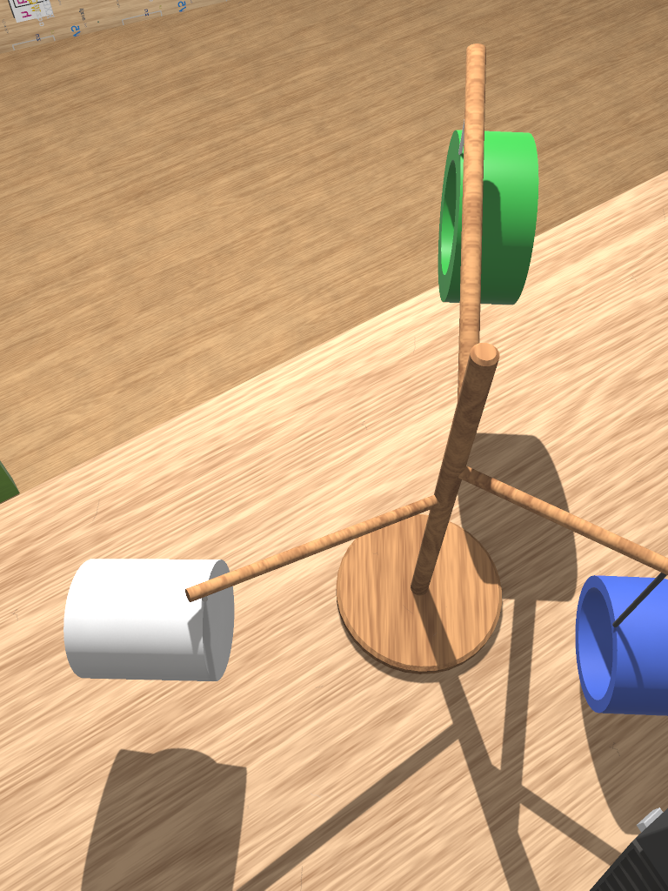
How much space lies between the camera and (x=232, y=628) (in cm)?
52.4

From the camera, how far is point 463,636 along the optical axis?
2.094 ft

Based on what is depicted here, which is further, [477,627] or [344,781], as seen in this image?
[477,627]

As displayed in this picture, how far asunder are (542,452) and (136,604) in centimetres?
41.7

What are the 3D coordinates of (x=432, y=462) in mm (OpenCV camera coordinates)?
(89, 15, 734)

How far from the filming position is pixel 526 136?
0.524 metres

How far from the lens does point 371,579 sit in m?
0.661

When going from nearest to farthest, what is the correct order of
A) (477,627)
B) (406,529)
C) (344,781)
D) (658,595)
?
(658,595)
(344,781)
(477,627)
(406,529)

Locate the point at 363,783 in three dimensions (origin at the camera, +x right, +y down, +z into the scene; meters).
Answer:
(0.021, 0.247, 0.595)

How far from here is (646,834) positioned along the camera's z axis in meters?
0.357

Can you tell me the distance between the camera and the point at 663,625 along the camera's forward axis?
1.721 feet

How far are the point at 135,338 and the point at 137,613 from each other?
1.336 m

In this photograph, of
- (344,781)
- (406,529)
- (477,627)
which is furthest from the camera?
(406,529)

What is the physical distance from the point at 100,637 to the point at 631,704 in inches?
13.34

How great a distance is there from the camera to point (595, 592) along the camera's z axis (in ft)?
1.926

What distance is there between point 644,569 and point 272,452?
0.335m

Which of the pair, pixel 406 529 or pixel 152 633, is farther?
pixel 406 529

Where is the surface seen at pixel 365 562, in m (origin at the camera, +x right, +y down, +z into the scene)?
(0.026, 0.096, 0.669)

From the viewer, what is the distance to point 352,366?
788mm

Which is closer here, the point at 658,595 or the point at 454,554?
the point at 658,595

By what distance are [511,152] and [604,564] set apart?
0.353 meters

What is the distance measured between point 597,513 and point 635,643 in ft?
0.670

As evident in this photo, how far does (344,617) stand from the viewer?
64.6cm
